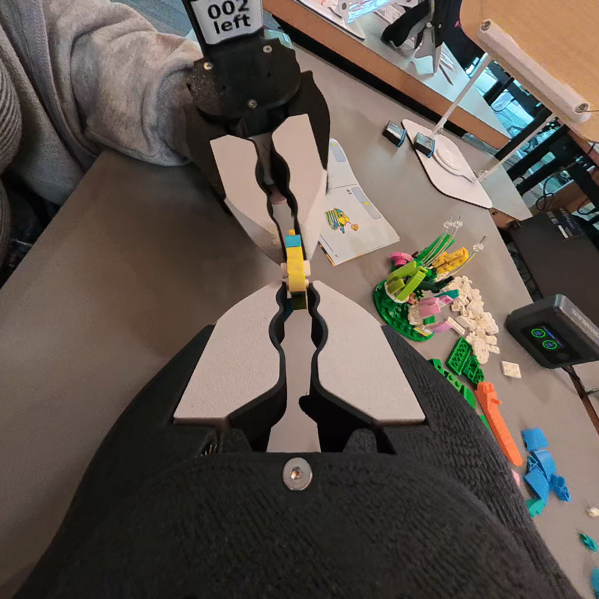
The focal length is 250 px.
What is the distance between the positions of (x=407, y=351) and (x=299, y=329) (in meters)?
0.13

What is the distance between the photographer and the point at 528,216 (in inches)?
22.35

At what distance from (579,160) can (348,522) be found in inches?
93.69

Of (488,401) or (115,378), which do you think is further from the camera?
(488,401)

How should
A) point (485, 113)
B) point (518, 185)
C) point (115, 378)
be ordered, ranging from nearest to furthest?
point (115, 378) → point (485, 113) → point (518, 185)

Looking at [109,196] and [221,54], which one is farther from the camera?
[109,196]

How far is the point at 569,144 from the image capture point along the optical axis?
1.48 m

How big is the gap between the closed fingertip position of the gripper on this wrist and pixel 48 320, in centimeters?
15.1

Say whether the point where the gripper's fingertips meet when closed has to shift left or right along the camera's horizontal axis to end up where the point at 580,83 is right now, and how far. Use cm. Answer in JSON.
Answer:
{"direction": "right", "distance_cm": 39.8}

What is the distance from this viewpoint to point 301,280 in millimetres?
119

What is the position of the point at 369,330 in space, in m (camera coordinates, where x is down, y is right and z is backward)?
(0.011, 0.026, -0.093)

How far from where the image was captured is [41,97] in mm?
195

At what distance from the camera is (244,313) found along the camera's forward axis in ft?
0.34

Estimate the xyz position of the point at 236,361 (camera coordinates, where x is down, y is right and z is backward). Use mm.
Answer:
(20, -20, -80)

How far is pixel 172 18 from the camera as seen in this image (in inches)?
71.16

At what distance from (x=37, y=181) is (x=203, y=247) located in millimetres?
175

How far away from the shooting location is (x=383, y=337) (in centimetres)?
9.0

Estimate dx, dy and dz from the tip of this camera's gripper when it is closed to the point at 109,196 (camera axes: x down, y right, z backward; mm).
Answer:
(-75, -152, -57)

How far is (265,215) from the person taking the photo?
15.1cm

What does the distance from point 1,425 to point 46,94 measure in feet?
0.77

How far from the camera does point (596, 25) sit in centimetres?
33.6

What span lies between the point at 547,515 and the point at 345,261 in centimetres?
29.2

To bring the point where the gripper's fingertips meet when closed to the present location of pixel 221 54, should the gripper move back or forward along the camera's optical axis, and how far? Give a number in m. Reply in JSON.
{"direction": "forward", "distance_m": 0.021}

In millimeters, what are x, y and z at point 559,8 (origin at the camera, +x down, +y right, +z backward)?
(-404, 362, -349)

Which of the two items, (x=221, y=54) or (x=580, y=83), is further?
(x=580, y=83)

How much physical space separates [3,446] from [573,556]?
16.20 inches

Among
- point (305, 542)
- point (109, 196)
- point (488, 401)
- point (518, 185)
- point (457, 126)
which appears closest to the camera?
point (305, 542)
